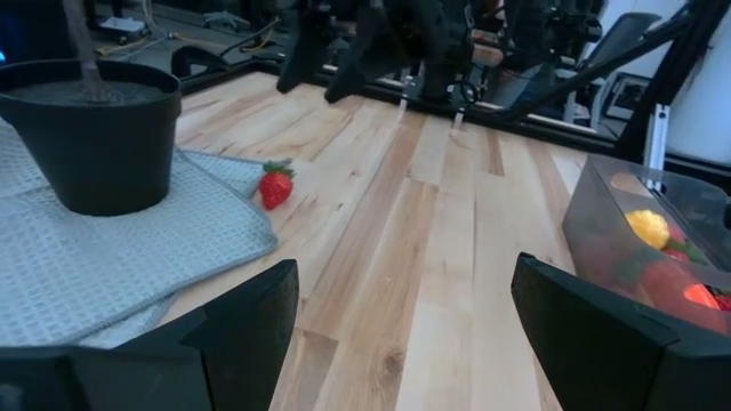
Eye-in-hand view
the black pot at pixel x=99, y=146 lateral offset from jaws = 20.7 centimeters to the left.
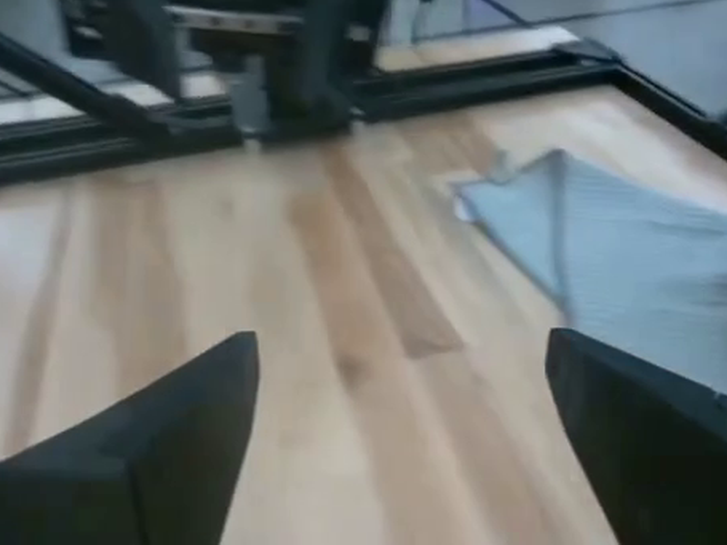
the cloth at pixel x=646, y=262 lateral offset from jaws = 19.8 centimeters to the right.
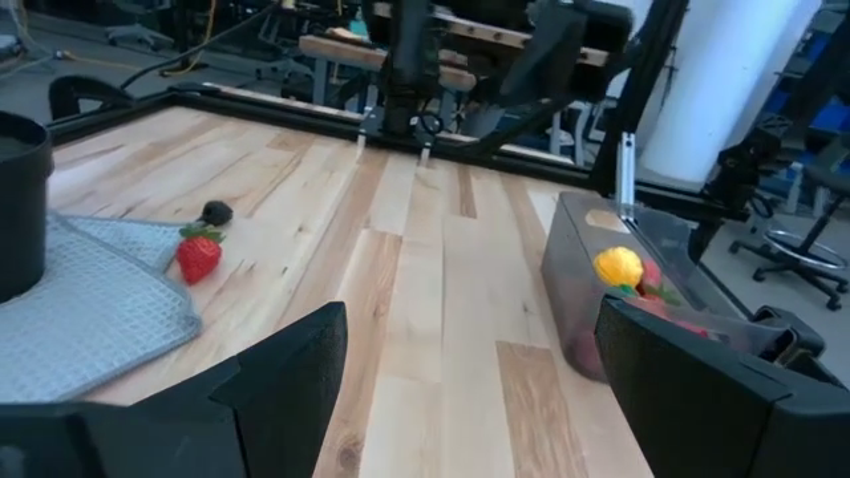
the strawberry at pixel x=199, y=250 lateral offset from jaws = 19.4 centimeters to the left.
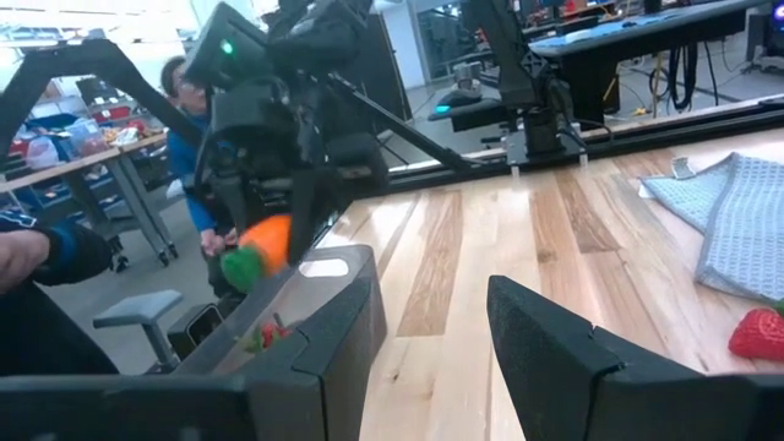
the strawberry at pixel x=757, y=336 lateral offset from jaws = 21.3 centimeters to the right.
